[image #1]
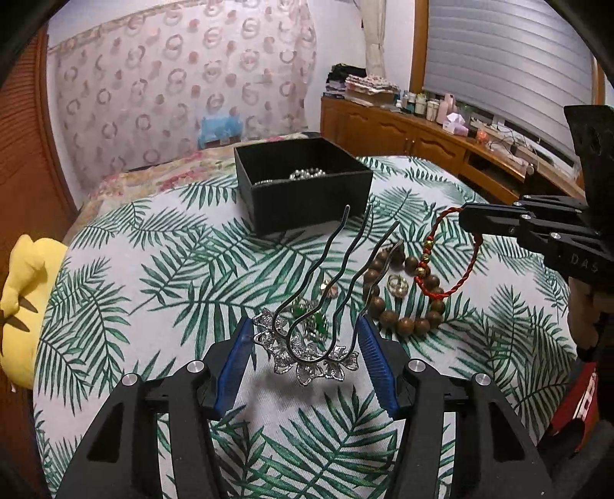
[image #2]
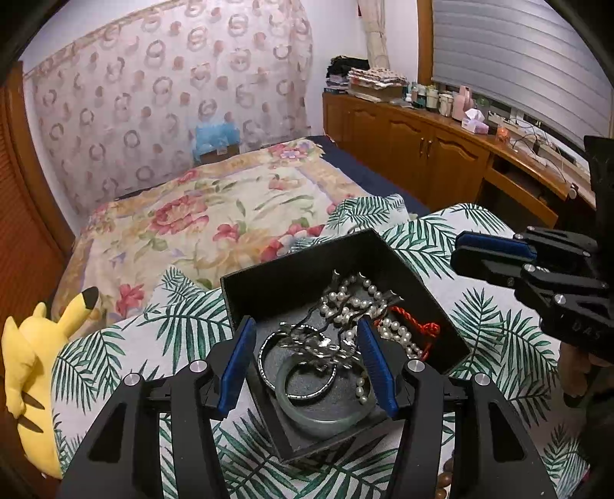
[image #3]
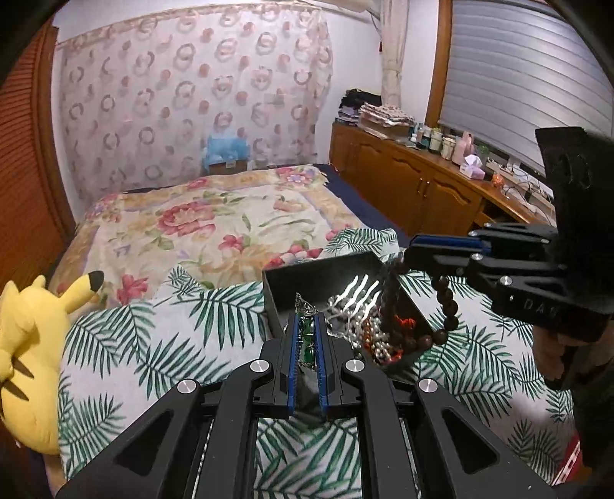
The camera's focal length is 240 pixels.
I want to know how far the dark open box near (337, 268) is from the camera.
Estimated at 25.5 centimetres.

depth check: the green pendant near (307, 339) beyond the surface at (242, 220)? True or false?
False.

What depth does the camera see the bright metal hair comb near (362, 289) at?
Close to 25.7 centimetres.

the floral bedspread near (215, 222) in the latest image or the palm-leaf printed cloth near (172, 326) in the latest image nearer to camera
The palm-leaf printed cloth.

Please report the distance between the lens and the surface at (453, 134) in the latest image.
I'd say 139.2 centimetres.

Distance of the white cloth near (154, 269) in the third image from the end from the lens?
The depth is 19.5 centimetres.

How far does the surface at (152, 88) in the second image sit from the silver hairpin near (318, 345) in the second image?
~193.7 centimetres

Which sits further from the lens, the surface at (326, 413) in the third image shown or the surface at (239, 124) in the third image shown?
I'd go with the surface at (239, 124) in the third image shown.

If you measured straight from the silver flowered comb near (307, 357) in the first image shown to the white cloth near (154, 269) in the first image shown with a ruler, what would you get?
17.0 centimetres

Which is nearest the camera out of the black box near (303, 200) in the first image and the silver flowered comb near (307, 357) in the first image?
Going with the silver flowered comb.

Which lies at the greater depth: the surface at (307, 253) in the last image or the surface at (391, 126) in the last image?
The surface at (391, 126) in the last image lies farther out.

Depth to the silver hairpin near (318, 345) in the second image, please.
The depth is 16.2 centimetres.

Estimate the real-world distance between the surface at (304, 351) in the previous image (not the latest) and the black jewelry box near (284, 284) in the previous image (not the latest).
5.4 centimetres or so.

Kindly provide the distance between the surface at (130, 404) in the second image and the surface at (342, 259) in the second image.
I'd say 17.6 centimetres.

